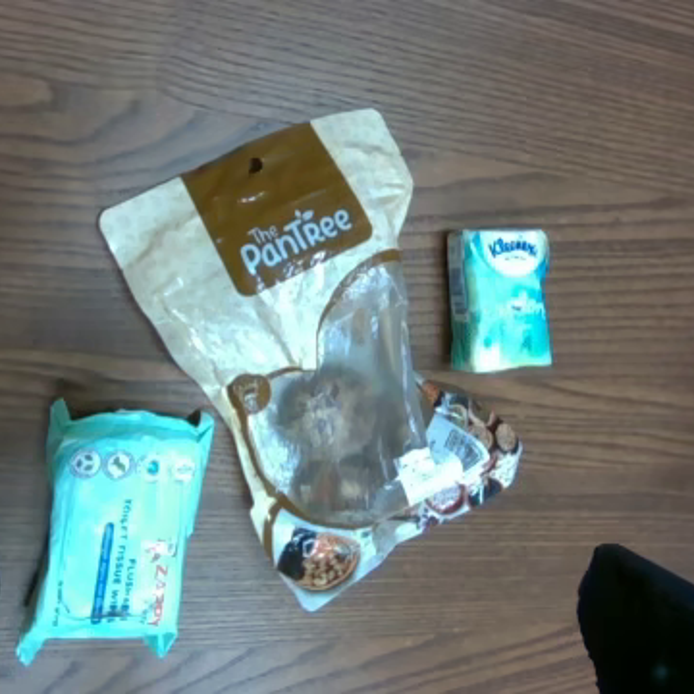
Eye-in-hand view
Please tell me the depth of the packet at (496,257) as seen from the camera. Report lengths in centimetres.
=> 32.3
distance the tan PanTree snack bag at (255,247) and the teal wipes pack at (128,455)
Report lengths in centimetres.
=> 11.4
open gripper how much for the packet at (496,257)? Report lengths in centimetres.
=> 4.8
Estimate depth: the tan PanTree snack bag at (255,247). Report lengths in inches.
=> 11.2
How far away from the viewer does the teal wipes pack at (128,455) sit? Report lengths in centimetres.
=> 29.3
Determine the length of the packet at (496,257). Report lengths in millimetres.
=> 72
